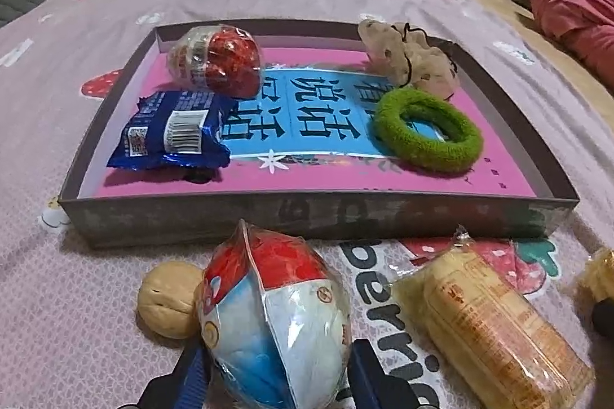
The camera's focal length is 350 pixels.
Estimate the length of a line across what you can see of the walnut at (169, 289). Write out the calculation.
Real size ≈ 3.3 cm
Endpoints: (165, 338), (172, 259)
Apparent size = √((172 - 165)² + (338 - 259)²) = 79 px
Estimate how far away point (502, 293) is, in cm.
12.5
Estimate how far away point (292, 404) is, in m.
0.10
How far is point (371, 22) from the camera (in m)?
0.23
